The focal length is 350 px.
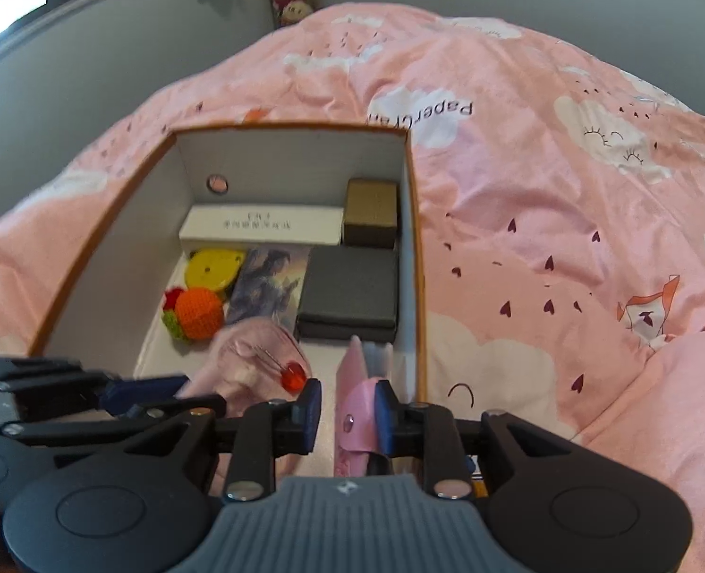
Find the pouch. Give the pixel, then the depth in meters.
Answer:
(247, 359), 0.185 meters

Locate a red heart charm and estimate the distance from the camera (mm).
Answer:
(293, 378), 195 mm

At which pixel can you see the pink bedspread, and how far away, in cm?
(568, 222), 32.7 cm

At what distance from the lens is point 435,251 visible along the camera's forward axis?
1.093 feet

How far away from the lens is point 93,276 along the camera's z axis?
201 mm

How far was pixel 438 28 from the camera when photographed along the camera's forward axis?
2.459ft

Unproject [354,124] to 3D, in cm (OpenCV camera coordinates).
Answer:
(0.2, -13.6, 27.6)

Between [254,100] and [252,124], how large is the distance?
0.226m

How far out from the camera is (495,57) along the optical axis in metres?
0.441

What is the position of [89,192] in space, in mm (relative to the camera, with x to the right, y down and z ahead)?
(-273, -101, 286)

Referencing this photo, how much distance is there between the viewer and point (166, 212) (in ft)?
0.969

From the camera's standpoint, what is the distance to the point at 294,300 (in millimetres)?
278

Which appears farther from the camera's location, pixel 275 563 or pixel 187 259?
pixel 187 259

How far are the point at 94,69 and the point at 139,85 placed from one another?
25.0cm

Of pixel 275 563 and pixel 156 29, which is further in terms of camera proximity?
pixel 156 29

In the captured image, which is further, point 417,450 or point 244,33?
point 244,33

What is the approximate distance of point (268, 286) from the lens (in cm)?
28.6

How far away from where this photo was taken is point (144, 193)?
0.255 meters

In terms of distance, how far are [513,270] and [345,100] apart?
1.179 feet

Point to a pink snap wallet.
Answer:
(360,401)

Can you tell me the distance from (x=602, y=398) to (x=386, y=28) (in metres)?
0.936
